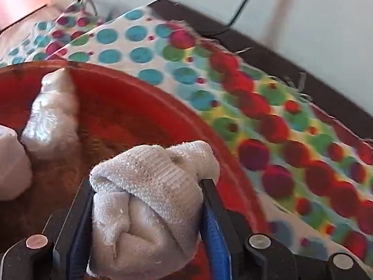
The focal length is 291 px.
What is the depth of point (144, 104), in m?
0.227
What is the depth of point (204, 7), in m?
0.354
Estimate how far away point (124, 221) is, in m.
0.093
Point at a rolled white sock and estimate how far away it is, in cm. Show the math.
Pixel: (148, 217)
Edges: (92, 211), (200, 212)
Apparent span = sqrt((200 - 92)^2 + (212 - 211)^2) = 108 px
True span ≈ 3.8 cm
Depth = focal length * true span / apparent span = 291 * 3.8 / 108 = 10.2 cm
